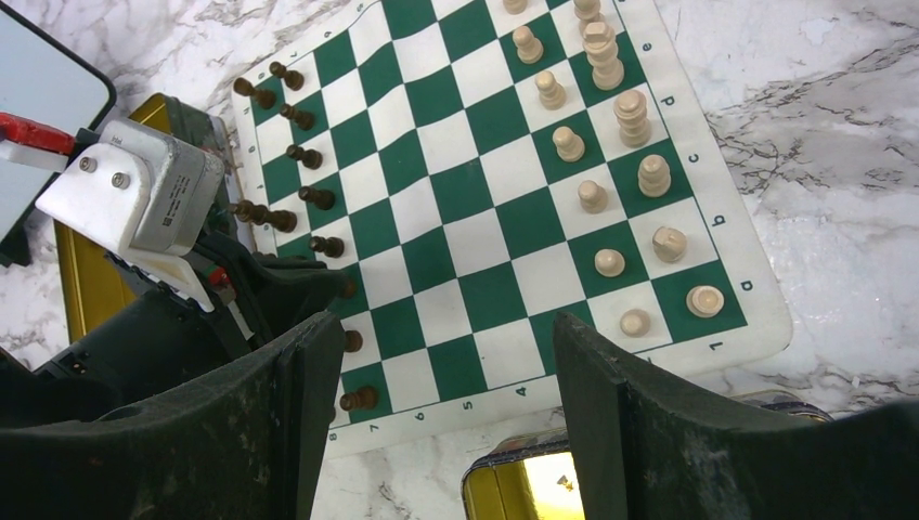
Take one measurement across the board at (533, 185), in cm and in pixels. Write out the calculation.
Physical size ≈ 33.6 cm
Endpoints: (260, 250), (715, 143)
Size in the image = √((715 - 260)² + (250 - 143)²) = 467 px
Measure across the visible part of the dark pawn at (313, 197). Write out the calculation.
Physical size ≈ 2.7 cm
Endpoints: (298, 195), (334, 201)
Size in the image = √((334 - 298)² + (201 - 195)²) = 36 px
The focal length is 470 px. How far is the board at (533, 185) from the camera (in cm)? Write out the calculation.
Distance = focal length × physical size / size in the image = 470 × 33.6 / 467 = 33.8 cm
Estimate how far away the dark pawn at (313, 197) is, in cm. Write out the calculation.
Distance = focal length × physical size / size in the image = 470 × 2.7 / 36 = 35.2 cm
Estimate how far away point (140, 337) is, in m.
0.205
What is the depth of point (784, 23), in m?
0.251
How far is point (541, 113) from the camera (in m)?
0.300
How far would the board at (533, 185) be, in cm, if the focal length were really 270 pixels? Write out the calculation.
Distance = focal length × physical size / size in the image = 270 × 33.6 / 467 = 19.4 cm
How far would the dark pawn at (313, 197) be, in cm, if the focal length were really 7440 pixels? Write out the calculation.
Distance = focal length × physical size / size in the image = 7440 × 2.7 / 36 = 558.0 cm
